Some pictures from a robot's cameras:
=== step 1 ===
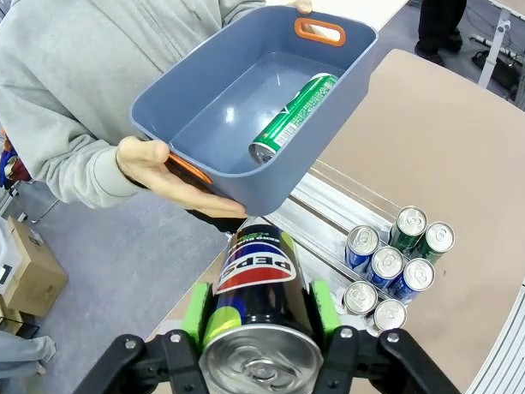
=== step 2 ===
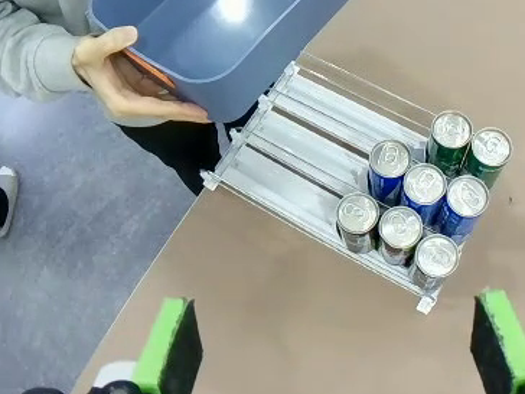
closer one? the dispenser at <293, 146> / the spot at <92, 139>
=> the dispenser at <293, 146>
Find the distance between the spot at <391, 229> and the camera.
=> 594 millimetres
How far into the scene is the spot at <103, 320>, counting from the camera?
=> 1699 millimetres
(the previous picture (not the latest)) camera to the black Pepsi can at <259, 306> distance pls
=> 108 millimetres
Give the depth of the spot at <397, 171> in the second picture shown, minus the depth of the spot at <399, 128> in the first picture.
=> -97 millimetres
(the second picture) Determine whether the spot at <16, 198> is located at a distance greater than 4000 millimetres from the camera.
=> no
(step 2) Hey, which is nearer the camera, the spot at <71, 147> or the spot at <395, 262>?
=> the spot at <395, 262>
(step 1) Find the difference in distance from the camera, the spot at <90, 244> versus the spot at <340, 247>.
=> 1232 millimetres
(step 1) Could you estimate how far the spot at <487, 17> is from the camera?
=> 2099 millimetres
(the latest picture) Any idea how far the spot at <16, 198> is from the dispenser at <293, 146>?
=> 1510 millimetres
